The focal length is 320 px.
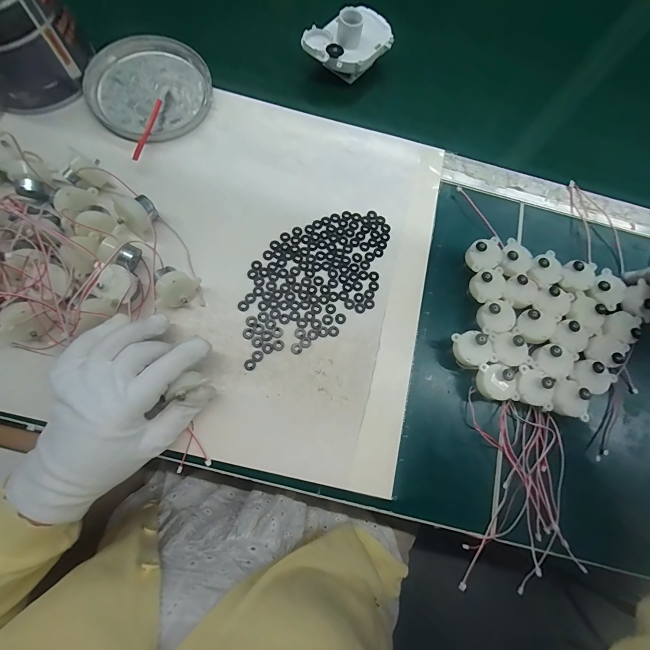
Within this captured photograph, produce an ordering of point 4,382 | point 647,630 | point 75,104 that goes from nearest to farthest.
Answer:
1. point 647,630
2. point 4,382
3. point 75,104

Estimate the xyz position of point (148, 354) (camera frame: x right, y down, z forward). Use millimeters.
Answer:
(-139, 24, 253)

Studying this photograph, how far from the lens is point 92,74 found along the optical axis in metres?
0.349

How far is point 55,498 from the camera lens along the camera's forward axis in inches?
8.78

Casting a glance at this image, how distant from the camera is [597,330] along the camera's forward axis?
30.8 cm

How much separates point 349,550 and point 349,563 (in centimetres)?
1.2

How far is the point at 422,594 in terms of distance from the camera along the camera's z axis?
693mm

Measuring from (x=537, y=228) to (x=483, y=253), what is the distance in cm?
10.5

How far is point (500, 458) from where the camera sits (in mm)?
296

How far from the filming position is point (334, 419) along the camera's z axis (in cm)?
29.2

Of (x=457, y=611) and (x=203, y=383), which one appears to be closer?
(x=203, y=383)

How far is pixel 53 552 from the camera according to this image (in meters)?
0.244

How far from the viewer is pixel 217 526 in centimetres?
31.3

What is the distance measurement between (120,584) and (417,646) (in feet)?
2.341

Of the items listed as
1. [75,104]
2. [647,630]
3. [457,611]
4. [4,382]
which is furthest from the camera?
[457,611]

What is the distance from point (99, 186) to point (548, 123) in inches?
37.02

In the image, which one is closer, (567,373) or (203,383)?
(203,383)

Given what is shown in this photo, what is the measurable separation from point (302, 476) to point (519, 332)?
241 millimetres

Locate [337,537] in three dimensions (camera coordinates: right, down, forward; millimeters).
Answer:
(14, 230, 346)

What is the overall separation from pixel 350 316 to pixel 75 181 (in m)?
0.293

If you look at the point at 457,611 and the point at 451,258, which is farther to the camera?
the point at 457,611

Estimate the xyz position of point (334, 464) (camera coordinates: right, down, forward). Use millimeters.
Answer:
(8, 123, 282)

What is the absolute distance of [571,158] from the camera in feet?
2.491
